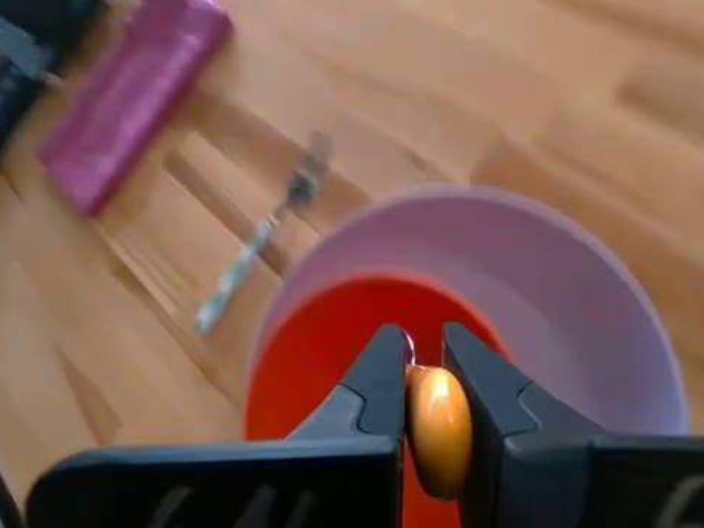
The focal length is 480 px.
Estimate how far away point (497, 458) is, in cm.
6.6
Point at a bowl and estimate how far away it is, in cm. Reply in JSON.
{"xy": [329, 345], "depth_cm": 26.8}
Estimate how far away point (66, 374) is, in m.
0.436
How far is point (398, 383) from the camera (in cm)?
7.8
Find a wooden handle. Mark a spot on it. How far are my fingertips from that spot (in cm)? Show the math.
Where the fingertips would meet: at (424, 348), depth ~ 10.9 cm
Wooden handle: at (437, 418), depth ~ 7.7 cm
Forward = object depth - fingertip depth = 7.7 - 10.9 = -3.2 cm
Right of the fingertips ~ -0.1 cm
Down from the fingertips ~ 0.6 cm
Total distance = sqrt(forward**2 + right**2 + down**2) = sqrt((-3.2)**2 + (-0.1)**2 + 0.6**2) = 3.3 cm
